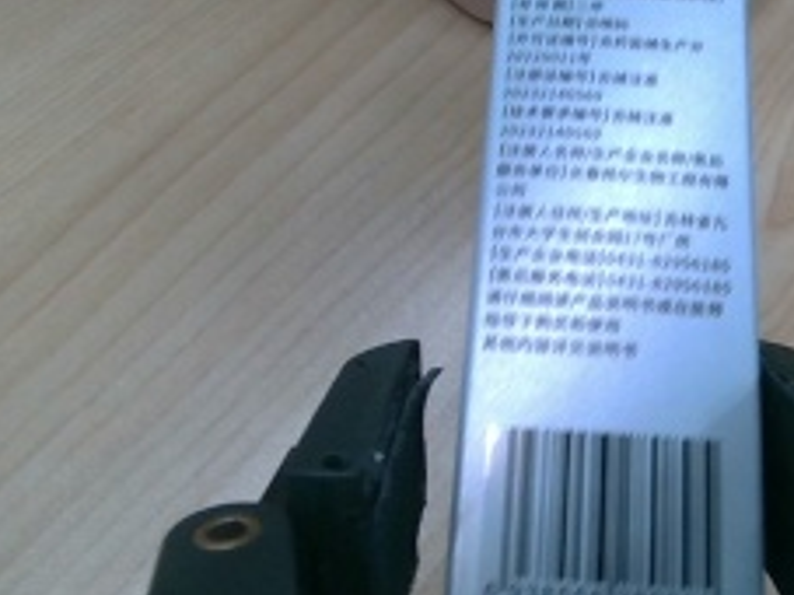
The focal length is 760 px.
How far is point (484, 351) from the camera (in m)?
0.084
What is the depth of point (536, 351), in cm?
8.3
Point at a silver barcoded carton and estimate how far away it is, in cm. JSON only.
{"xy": [606, 288], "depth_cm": 10.4}
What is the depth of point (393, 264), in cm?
18.7
